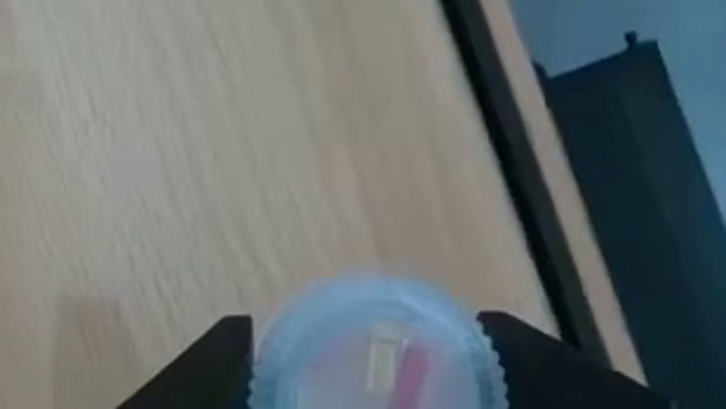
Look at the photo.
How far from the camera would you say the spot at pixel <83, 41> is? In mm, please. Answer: 164 mm.
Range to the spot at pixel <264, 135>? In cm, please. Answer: 17.0 cm.
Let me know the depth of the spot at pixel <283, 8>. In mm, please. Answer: 173 mm.
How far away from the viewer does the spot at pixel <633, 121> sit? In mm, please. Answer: 603 mm.
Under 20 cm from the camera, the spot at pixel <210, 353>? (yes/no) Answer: Yes.
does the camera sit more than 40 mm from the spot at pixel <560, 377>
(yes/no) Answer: Yes.
